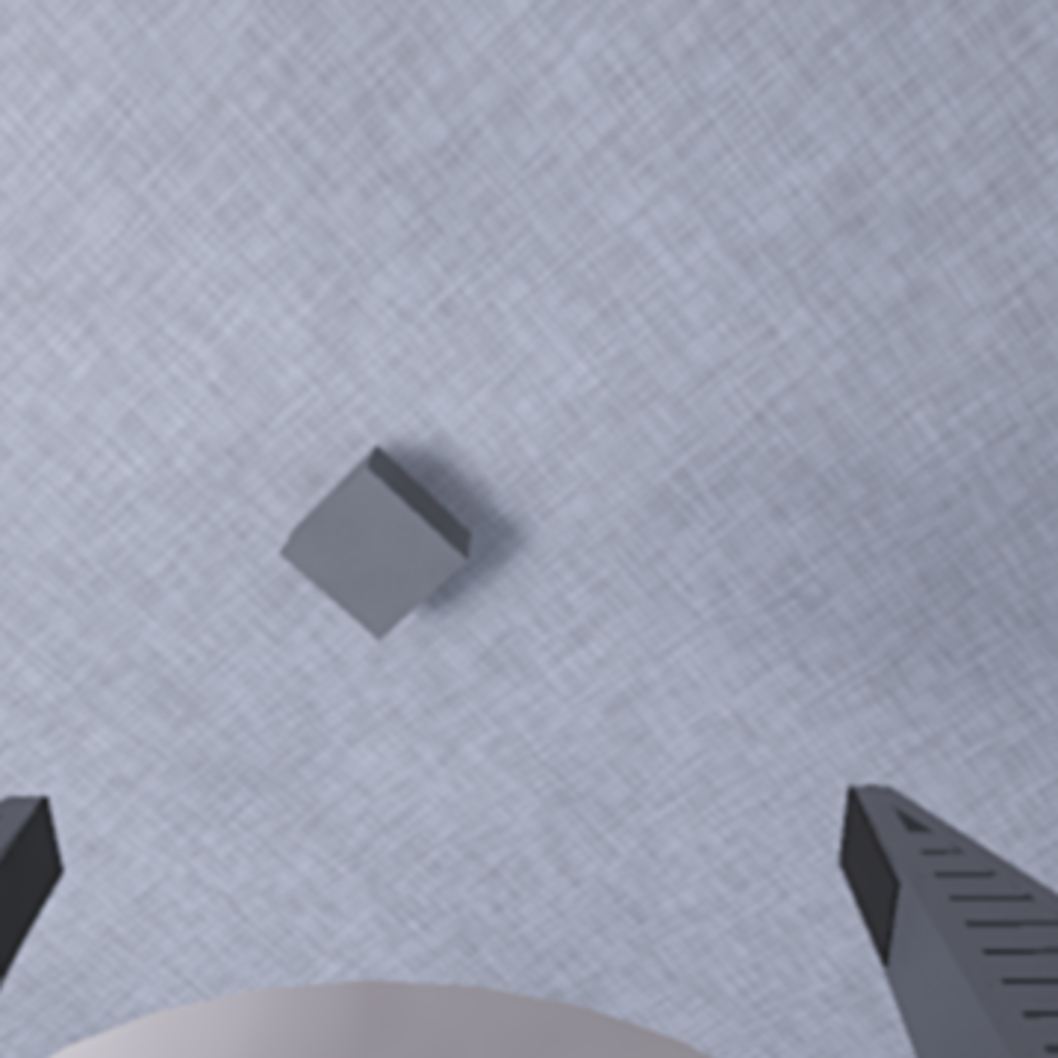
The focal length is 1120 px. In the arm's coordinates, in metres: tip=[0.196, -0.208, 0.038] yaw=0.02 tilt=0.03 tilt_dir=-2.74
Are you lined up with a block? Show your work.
Block: pixel (378, 543)
Where the gripper would land: (489, 521)
Gap right in the picture ≈ -0.024 m
Gap up in the picture ≈ 0.001 m
Picture right, in the arm's axes = (cos(yaw), sin(yaw)) = (cos(0.02), sin(0.02)) = (1.000, 0.020)
Picture up, in the arm's axes = (-sin(yaw), cos(yaw)) = (-0.020, 1.000)
Move = gap right × picture right + gap up × picture up = -0.024 × (1.000, 0.020) + 0.001 × (-0.020, 1.000) = (-0.024, 0.001) m
Target = tip + move = (0.196, -0.208) + (-0.024, 0.001) = (0.172, -0.207) m
Distance to move = √((-0.024)² + 0.001²) = 0.024 m
Lined up (within 0.02 m)? 0.024 ≥ 0.02, so no
